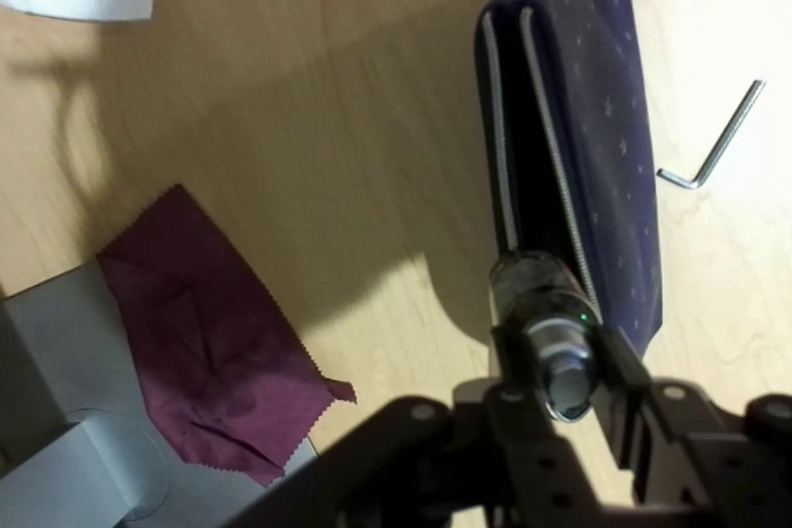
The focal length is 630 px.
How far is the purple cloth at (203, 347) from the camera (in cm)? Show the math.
Actual size ≈ 16.4 cm
Opposite edges: (114, 241), (292, 452)
Apparent size = √((292 − 114)² + (452 − 241)²) = 276 px
Depth = focal length × actual size ÷ apparent size = 630 × 16.4 ÷ 276 = 37.4 cm
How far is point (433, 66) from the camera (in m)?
0.316
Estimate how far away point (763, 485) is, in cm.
9.3
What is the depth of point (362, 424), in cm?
11.6
